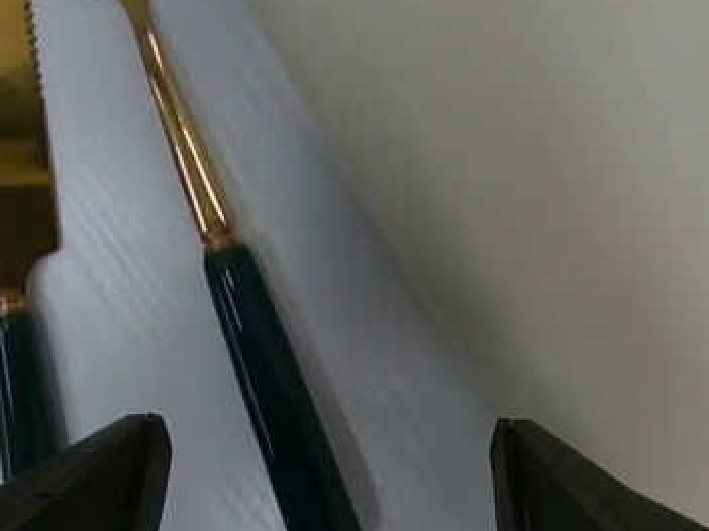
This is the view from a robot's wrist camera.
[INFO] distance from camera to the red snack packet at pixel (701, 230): not in frame
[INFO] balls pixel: not in frame
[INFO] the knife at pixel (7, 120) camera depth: 16.9 cm
